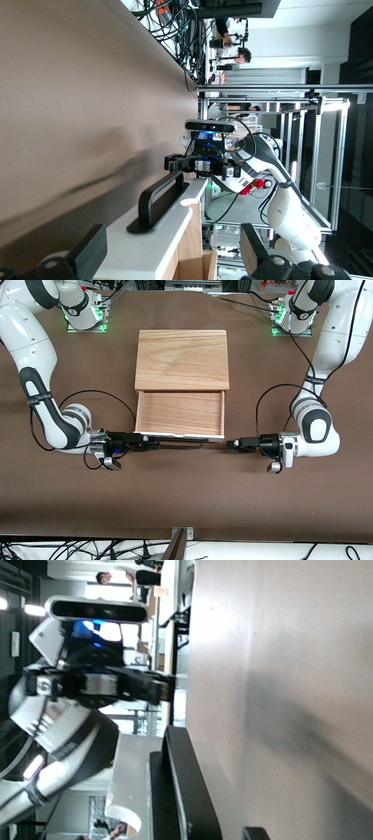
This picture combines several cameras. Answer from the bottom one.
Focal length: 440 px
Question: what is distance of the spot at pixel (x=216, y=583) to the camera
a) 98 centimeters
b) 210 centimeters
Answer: a

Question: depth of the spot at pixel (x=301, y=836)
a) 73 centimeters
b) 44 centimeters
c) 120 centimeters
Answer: b

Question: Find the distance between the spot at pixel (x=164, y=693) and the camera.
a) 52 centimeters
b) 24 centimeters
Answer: a

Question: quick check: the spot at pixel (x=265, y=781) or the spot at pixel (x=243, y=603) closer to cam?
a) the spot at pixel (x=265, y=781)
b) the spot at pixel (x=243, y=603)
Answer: a

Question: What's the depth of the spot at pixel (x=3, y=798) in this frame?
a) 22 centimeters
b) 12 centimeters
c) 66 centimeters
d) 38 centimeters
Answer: c

